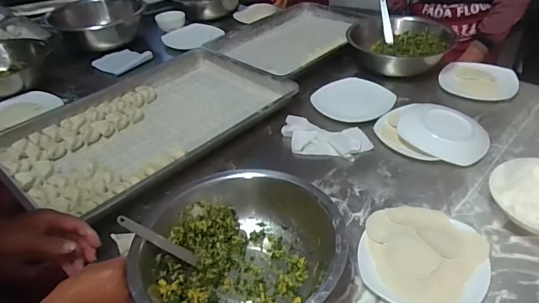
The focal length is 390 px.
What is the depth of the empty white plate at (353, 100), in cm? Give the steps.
Edges: (309, 100), (396, 100)
True size ~ 20.5 cm
Size in the image = 396 - 309 = 87 px
Distance = focal length * true size / size in the image = 390 * 20.5 / 87 = 91.9 cm
